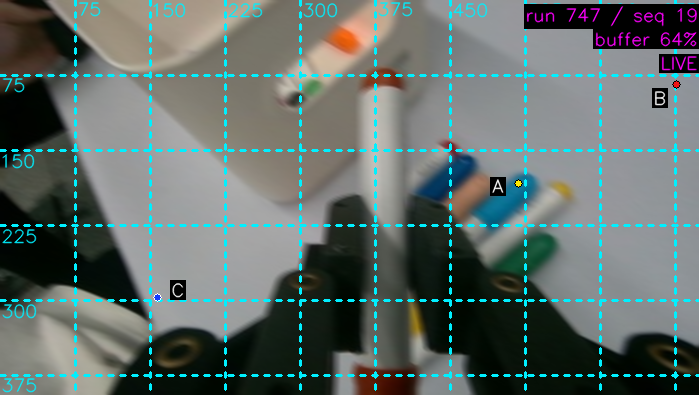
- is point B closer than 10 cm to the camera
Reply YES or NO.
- NO
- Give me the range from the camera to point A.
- Approximately 22.1 cm
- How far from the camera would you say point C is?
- Approximately 25.9 cm
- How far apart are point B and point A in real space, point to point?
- Approximately 13.6 cm
